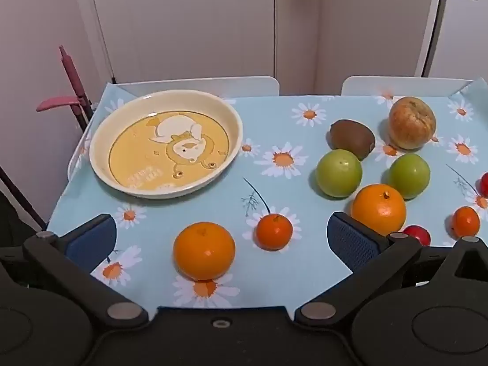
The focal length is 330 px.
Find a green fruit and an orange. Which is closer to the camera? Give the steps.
Green fruit: pixel (339, 171), depth ≈ 33.9 cm
Orange: pixel (205, 249), depth ≈ 28.6 cm
Compare the depths: 28.6 < 33.9
Answer: orange
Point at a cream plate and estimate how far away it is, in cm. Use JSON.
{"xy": [165, 143], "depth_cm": 44.7}
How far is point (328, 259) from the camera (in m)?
0.309
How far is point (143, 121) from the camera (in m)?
0.484
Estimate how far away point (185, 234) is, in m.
0.300
